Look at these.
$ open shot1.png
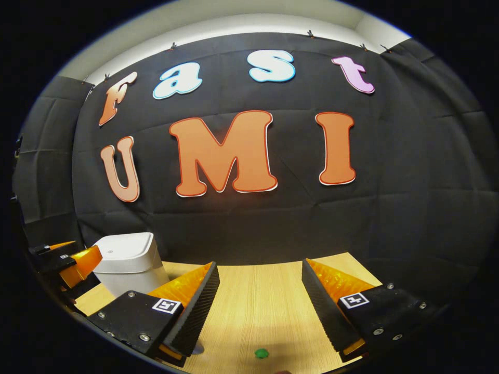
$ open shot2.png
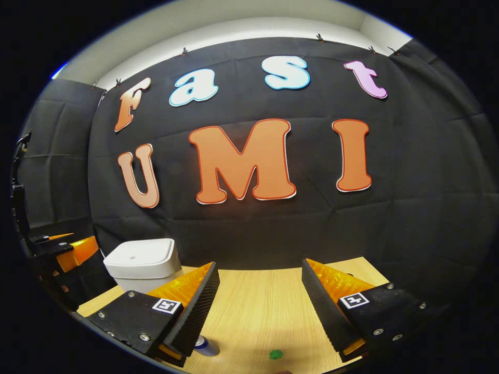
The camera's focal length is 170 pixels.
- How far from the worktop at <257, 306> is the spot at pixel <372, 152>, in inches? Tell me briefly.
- 29.0 in
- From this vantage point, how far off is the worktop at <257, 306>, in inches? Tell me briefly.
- About 15.9 in from the camera.
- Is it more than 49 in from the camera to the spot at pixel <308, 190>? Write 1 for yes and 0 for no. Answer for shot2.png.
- 0
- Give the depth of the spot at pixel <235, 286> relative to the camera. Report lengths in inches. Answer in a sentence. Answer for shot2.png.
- That's 21.1 in.
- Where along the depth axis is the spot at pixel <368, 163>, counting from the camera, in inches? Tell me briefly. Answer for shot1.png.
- About 21.1 in.
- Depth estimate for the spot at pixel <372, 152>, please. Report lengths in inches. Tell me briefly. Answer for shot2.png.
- Depth: 19.8 in.
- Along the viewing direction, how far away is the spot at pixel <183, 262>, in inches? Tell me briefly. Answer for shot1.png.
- 25.1 in or so.
